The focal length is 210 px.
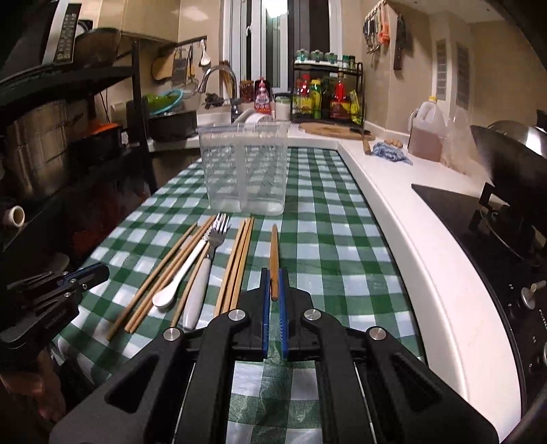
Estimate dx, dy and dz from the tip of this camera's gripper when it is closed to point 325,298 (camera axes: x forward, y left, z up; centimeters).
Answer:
(9.0, -5.7, -4.7)

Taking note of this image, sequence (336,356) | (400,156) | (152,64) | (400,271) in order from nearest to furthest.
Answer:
(336,356) < (400,271) < (400,156) < (152,64)

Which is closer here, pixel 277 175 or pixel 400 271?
pixel 400 271

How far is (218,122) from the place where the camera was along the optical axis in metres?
1.20

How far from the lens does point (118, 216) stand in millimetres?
739

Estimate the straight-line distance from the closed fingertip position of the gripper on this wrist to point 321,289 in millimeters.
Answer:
121

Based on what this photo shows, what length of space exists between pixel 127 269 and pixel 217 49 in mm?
1373

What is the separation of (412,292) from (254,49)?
4.926 feet

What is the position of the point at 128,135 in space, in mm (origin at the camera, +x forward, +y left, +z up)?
(841, 761, 462)

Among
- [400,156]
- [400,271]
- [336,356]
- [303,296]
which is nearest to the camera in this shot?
[336,356]

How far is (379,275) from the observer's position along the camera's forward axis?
24.1 centimetres

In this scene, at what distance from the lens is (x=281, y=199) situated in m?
0.35

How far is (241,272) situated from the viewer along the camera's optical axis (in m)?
0.25

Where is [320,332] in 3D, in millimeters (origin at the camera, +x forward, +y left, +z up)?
(69, -17, -41)

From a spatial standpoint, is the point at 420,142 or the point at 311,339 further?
the point at 420,142

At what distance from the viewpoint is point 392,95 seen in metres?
0.63

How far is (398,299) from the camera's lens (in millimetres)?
207

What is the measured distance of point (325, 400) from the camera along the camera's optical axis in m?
0.04

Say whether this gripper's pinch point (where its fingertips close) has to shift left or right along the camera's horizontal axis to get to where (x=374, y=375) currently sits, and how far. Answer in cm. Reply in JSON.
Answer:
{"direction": "right", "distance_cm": 3.3}

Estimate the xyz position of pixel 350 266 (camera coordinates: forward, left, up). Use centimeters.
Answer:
(25.9, -10.1, -5.6)

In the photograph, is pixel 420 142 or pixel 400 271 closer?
pixel 400 271

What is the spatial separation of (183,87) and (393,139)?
4.256ft

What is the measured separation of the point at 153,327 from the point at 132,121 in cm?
107.3

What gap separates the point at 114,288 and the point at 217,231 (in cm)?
18.3

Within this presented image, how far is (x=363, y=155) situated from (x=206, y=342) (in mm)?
585

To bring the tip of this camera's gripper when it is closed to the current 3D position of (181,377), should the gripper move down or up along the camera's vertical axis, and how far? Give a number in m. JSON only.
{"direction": "down", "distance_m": 0.018}

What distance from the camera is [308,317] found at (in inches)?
3.06
